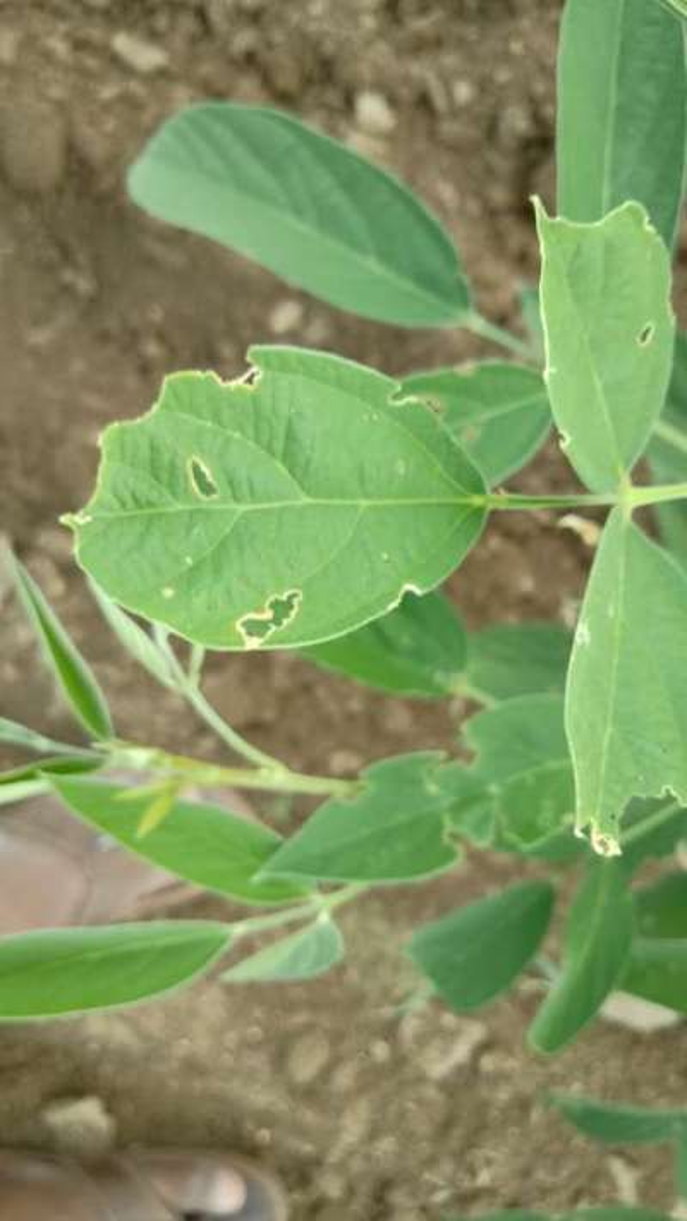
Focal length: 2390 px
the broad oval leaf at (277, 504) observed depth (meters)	0.395
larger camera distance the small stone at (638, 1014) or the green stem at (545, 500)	small stone
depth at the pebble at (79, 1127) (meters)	0.742
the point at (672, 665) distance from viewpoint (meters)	0.407
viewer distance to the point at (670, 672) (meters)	0.407
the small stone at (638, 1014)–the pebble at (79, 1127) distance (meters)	0.178
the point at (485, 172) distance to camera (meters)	0.696
